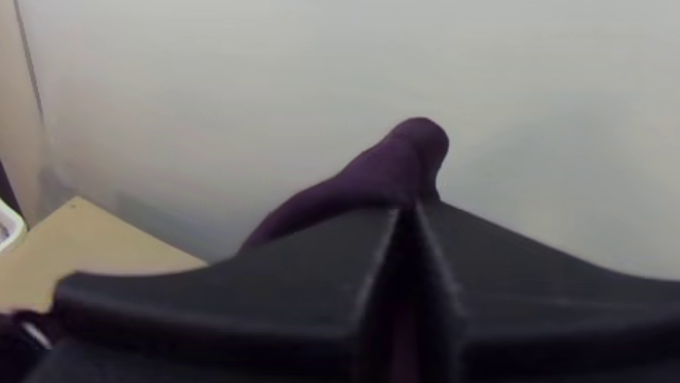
[request] depth from camera for pixel 613,78
No need to be exact. Say it as you would aloud.
[reply] Forty-four centimetres
[request] depth from camera for pixel 470,241
No need to be exact. Say it as you would aloud.
[reply] Seven centimetres
[request] depth from camera for pixel 430,13
No need to be exact. Say it as you would aloud.
[reply] Fifty centimetres
